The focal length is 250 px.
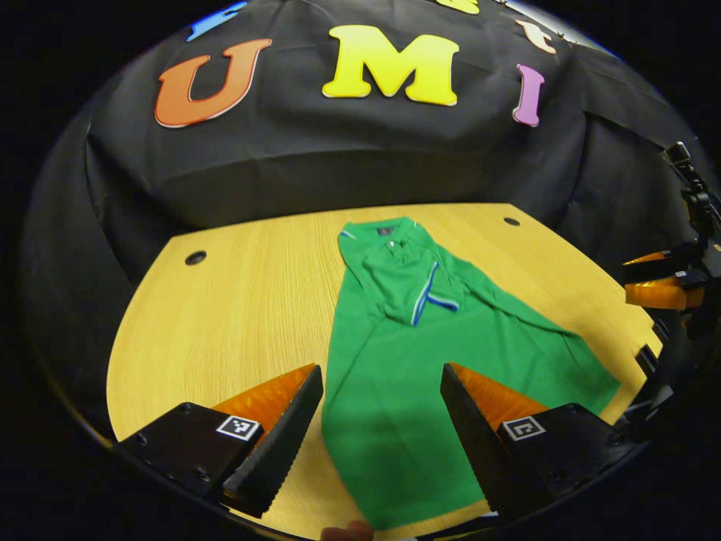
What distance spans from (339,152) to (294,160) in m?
0.11

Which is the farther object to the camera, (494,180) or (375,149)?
(494,180)

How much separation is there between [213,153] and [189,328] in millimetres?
439

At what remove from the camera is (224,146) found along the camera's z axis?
425 mm

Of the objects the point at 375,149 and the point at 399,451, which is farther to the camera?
the point at 375,149

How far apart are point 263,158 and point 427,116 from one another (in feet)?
1.36

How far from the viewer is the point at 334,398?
0.23 meters

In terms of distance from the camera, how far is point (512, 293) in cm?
34.8

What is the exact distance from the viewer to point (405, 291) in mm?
365

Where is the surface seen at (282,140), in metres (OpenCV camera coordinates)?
(-0.186, -0.336, 0.456)

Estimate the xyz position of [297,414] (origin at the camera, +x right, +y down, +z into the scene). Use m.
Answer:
(-0.032, 0.076, 0.091)

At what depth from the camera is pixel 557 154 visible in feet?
1.79

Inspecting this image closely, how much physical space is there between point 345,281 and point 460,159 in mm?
514

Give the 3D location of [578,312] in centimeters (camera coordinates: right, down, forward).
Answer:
(39.0, 8.7, 29.3)

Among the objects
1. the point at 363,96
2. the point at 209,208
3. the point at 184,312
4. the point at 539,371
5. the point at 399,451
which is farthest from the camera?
the point at 209,208

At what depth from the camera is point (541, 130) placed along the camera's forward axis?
0.48 m

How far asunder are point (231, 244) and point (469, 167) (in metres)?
0.68

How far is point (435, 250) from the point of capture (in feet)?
1.50

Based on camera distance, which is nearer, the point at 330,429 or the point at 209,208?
the point at 330,429

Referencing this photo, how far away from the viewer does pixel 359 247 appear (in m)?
0.47

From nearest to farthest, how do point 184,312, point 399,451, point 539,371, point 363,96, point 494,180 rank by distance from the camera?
point 399,451, point 539,371, point 184,312, point 363,96, point 494,180

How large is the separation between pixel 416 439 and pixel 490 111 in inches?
32.18

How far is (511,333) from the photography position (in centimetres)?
28.2
